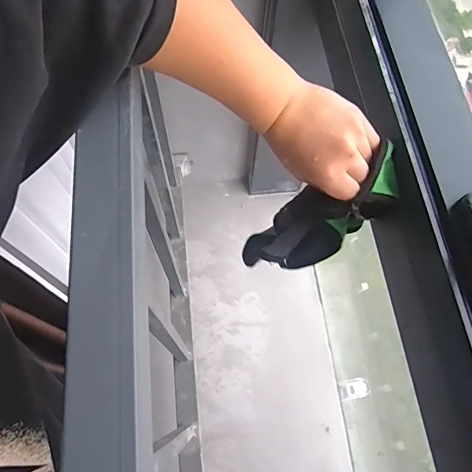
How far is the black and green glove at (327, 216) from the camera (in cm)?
44.7
